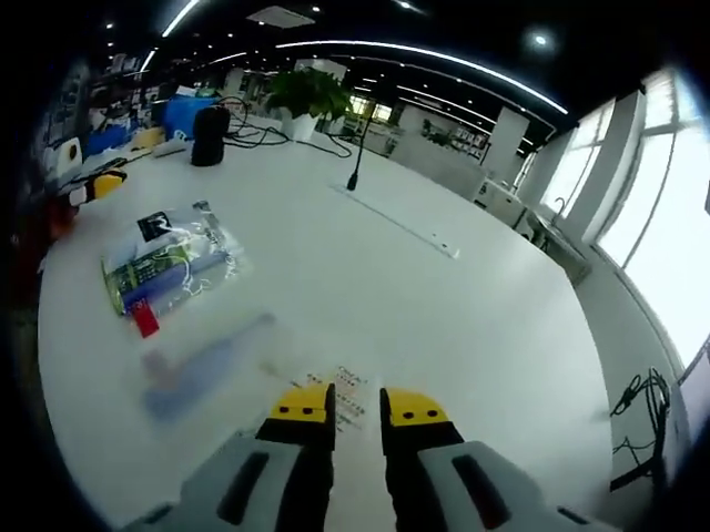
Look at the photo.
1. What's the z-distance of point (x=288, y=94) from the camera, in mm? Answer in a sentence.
It's roughly 631 mm from the lens.
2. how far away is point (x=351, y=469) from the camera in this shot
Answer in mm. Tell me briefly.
Roughly 114 mm.
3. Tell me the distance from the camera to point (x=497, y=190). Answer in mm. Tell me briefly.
Roughly 2460 mm from the viewpoint.
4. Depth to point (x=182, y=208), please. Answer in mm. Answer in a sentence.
It's about 221 mm away.
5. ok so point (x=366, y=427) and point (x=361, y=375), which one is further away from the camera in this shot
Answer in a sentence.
That's point (x=361, y=375).
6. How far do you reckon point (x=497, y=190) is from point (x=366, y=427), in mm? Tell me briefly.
approx 3045 mm
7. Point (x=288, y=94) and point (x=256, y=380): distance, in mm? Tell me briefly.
About 898 mm.
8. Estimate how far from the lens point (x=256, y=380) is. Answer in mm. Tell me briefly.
Estimated at 141 mm.
